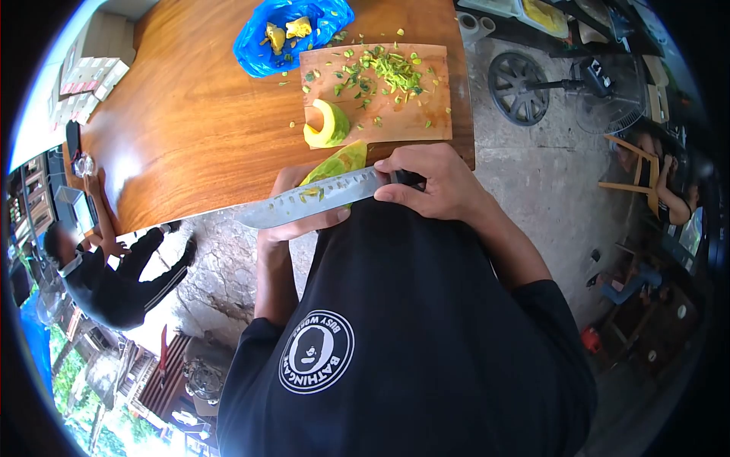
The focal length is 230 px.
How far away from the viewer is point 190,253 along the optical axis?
1.65 m

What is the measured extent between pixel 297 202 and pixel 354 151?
9.6cm

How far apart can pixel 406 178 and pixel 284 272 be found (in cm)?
21.9

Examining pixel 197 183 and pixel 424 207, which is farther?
pixel 197 183

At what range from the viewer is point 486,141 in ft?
4.17

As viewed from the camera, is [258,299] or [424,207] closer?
[424,207]

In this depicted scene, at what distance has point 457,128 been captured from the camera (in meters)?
0.54

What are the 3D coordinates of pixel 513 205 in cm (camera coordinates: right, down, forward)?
(108.8, -15.6, 145.6)

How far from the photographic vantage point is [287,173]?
0.26 m

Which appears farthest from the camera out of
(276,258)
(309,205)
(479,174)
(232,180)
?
(479,174)

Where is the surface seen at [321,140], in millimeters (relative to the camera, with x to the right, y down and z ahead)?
(-97, -193, 496)

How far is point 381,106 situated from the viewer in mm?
505

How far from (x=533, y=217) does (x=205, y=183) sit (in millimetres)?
2035

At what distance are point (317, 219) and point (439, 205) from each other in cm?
13.3

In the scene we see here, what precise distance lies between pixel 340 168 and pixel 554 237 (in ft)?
7.15

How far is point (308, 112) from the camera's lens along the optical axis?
1.669 feet

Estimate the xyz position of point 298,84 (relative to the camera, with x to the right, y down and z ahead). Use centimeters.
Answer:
(-16.5, -35.4, 49.1)

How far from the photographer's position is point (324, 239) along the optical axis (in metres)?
0.35

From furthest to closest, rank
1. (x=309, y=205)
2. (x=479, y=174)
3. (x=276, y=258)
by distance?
(x=479, y=174) → (x=276, y=258) → (x=309, y=205)

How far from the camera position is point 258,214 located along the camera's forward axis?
204 millimetres

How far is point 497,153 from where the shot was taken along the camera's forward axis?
4.248 ft

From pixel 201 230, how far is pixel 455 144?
6.269ft

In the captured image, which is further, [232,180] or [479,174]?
[479,174]
